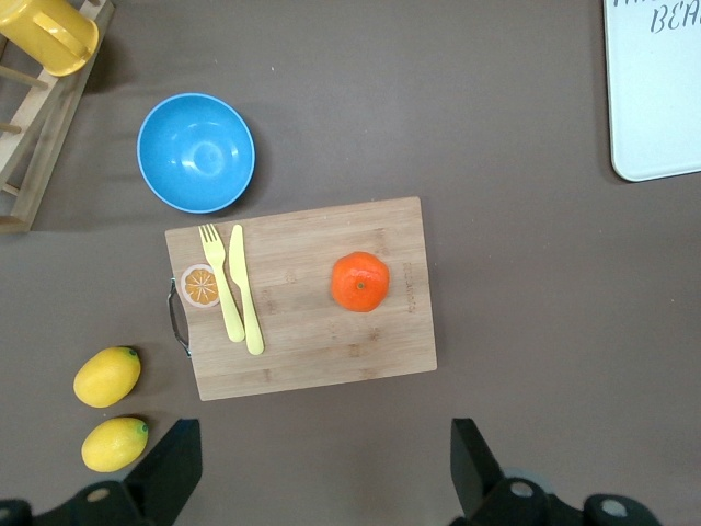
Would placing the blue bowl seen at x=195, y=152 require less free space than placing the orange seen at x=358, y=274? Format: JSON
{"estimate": "no"}
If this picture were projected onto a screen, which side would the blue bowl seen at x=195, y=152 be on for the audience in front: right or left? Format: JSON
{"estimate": "left"}
